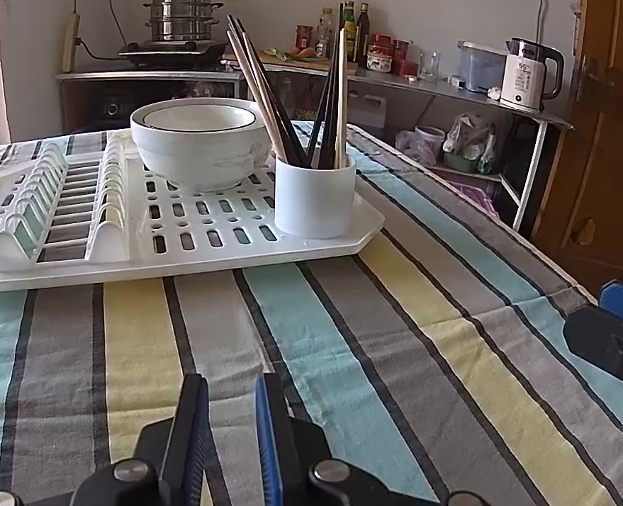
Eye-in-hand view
The scene depth at the spot at (472, 345) is 0.29 m.
Seen from the camera, the spot at (4, 499) lies at a depth of 0.06 m.
The depth of the spot at (101, 37) is 1.52 m.
The camera is separated from the spot at (11, 43) by 1.06 m.
The spot at (54, 296) lies at roughly 0.27 m from the camera.
Between the spot at (585, 124) and the spot at (526, 485), the greater distance from the camera belongs to the spot at (585, 124).
